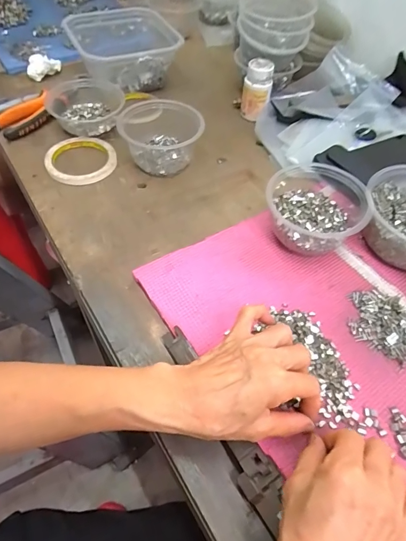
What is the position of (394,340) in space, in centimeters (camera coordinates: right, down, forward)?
(19.3, 7.1, 37.7)

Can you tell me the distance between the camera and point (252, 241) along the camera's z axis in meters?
0.46

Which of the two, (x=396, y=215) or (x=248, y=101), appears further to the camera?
(x=248, y=101)

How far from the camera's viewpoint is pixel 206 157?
0.55m

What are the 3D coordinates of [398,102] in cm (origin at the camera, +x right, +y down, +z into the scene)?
(33.0, -28.3, 63.1)

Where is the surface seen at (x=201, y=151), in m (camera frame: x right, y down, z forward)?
(-0.003, -0.177, 0.557)

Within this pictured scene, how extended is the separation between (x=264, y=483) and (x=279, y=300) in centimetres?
17.8

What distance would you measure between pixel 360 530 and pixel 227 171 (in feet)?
1.45

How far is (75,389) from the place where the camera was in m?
0.29

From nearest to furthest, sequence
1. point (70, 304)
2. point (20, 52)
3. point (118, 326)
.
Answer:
point (118, 326) → point (20, 52) → point (70, 304)

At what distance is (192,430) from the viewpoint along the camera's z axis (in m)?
0.28

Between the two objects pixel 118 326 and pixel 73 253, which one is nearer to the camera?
pixel 118 326

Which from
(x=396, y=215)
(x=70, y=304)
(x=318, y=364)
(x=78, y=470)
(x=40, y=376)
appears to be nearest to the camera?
(x=40, y=376)

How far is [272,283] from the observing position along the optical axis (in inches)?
16.49

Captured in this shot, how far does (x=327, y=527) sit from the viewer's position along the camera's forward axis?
0.23m

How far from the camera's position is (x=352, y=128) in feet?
1.96

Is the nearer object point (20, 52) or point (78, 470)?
point (20, 52)

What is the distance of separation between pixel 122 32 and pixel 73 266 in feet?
1.80

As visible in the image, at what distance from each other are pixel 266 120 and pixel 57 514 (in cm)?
62.8

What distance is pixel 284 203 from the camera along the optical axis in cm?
44.5

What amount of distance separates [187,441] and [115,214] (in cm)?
29.4

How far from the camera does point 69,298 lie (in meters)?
1.14

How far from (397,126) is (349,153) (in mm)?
124
